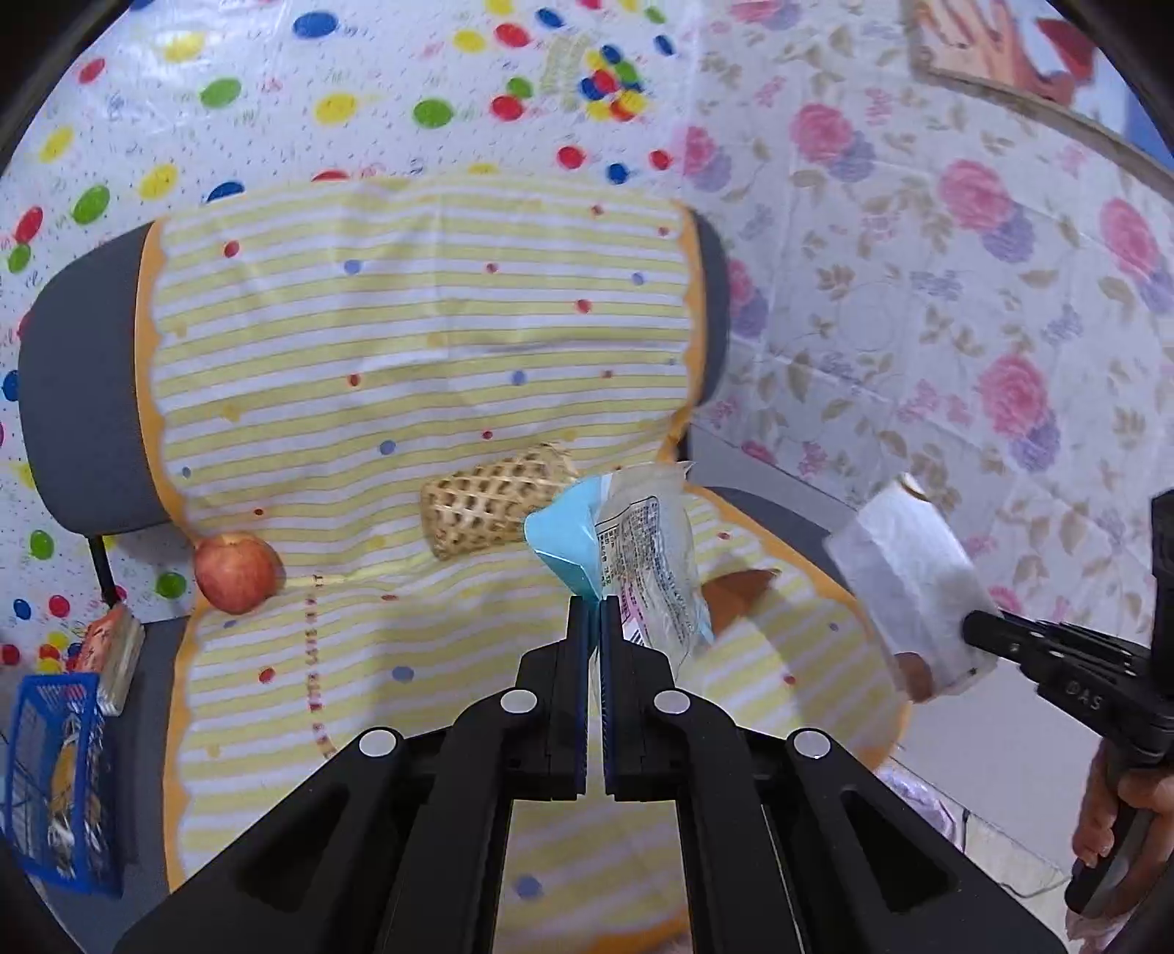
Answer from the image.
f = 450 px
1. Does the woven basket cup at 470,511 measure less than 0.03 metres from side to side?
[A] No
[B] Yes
A
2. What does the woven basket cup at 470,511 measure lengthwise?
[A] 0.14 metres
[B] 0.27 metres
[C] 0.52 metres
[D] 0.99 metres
A
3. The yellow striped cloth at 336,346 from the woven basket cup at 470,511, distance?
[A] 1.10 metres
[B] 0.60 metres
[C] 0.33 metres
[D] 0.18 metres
D
